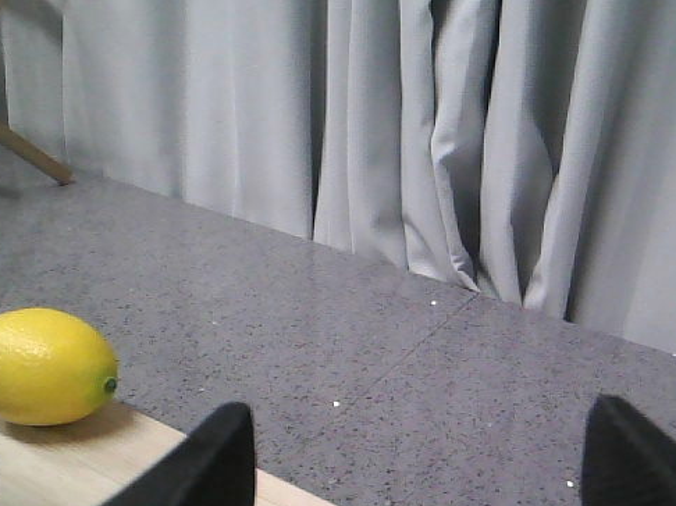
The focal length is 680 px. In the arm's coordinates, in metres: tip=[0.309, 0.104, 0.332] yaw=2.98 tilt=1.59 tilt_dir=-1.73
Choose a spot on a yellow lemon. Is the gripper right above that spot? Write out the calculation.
Yellow lemon: pixel (49, 370)
Spot straight below the gripper: below the picture
Gap right in the picture ~ -0.191 m
Gap up in the picture ~ 0.224 m
Picture right, in the arm's axes = (cos(yaw), sin(yaw)) = (cos(2.98), sin(2.98)) = (-0.987, 0.161)
Picture up, in the arm's axes = (-sin(yaw), cos(yaw)) = (-0.161, -0.987)
Move = gap right * picture right + gap up * picture up = -0.191 * (-0.987, 0.161) + 0.224 * (-0.161, -0.987) = (0.152, -0.252) m
Goal = tip + move = (0.309, 0.104) + (0.152, -0.252) = (0.461, -0.148) m
Distance to move = sqrt(0.152**2 + (-0.252)**2) = 0.294 m
Lined up (within 0.02 m)? 0.294 >= 0.02, so no
